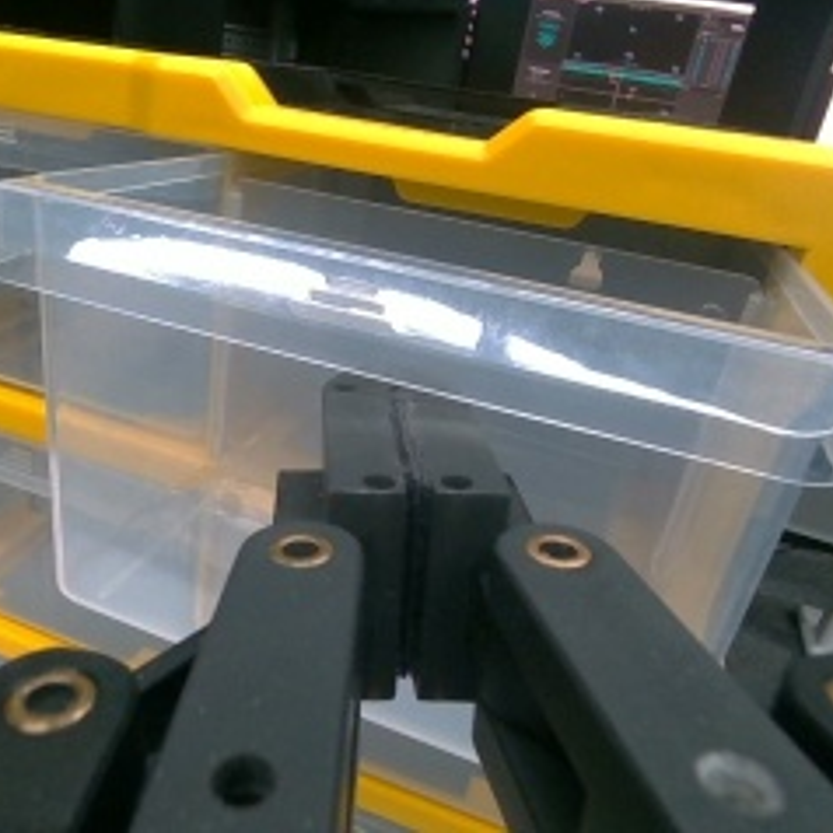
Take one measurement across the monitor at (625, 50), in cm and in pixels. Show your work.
True size ≈ 34.0 cm
Endpoints: (522, 38), (737, 65)
Size in the image = √((737 − 522)² + (65 − 38)²) = 217 px
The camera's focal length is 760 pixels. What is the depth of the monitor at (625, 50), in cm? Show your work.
Distance from the camera = focal length × true size ÷ size in the image = 760 × 34.0 ÷ 217 = 119.1 cm
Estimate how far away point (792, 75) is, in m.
1.176
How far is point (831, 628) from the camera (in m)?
1.510
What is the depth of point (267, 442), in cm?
13.4
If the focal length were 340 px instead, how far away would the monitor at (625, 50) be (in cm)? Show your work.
Distance from the camera = focal length × true size ÷ size in the image = 340 × 34.0 ÷ 217 = 53.3 cm
